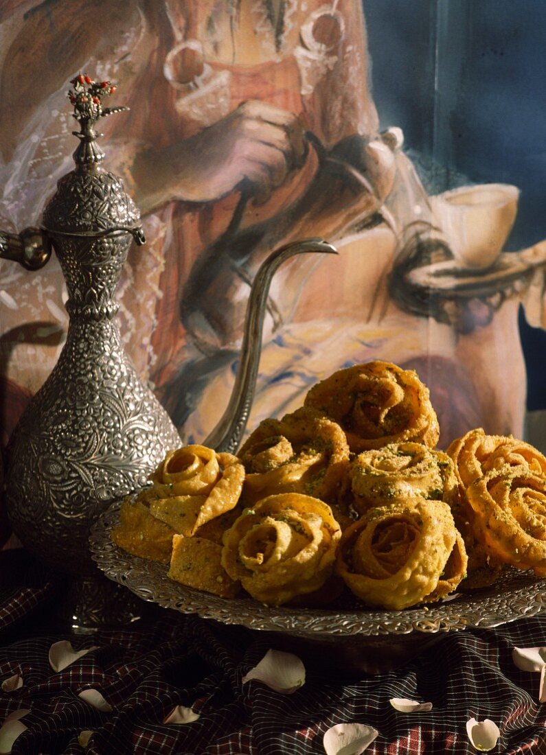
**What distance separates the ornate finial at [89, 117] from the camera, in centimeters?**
Close to 77.1 centimeters.

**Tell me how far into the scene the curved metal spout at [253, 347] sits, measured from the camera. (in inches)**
I'd say 32.6 inches.

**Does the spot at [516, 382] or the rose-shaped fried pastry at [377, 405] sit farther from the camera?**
The spot at [516, 382] lies farther out.

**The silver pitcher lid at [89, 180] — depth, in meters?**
It's about 0.769 meters away.

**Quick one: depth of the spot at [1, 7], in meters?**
I'd estimate 0.832 meters.

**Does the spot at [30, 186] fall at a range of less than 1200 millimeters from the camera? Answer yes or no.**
yes

